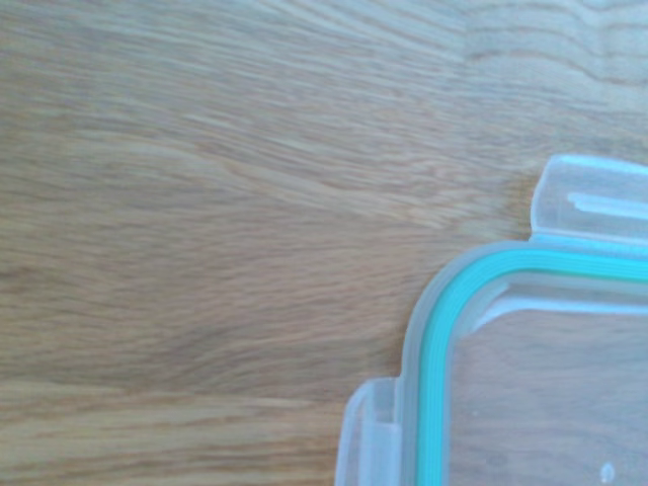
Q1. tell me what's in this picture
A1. part of a clear plastic container lid with a teal seal and side flaps sits on a wood-grain surface.

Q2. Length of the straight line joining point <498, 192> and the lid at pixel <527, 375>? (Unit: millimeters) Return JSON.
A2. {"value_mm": 54}

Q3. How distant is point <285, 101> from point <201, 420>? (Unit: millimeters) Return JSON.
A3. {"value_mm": 84}

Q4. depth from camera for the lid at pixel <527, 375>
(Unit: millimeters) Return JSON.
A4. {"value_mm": 179}

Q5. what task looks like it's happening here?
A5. it's hard to say for sure, but the camera may be lining up to handle the clear plastic lid.

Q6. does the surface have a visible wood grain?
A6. yes, you can see wood grain running across it.

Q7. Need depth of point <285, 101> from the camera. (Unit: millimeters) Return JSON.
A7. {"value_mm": 163}

